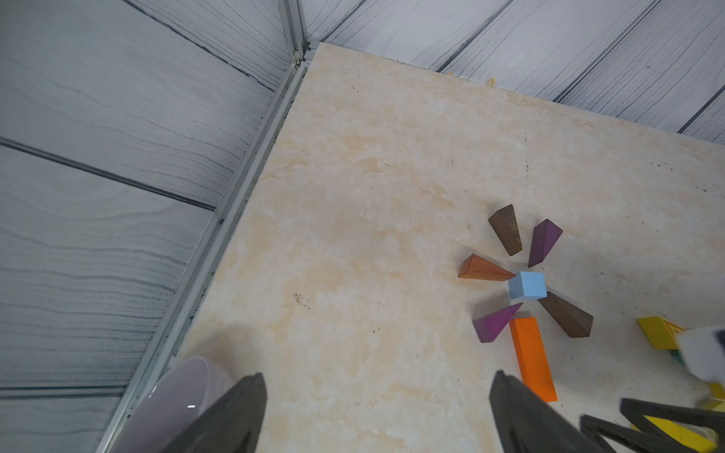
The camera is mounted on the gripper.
Estimate how far the pale bowl @ (176, 396) sits to the left or right of the gripper tips. Tell me briefly.
20.1 cm left.
How far does the hand need to go straight ahead to be even with the pale bowl @ (176, 396)? Tell me briefly.
10.2 cm from the fingertips.
Teleop check: in the wrist view, should I jog up or down to line up with the pale bowl @ (176, 396), and how far? Tell me briefly.
Jog 16.3 cm down.
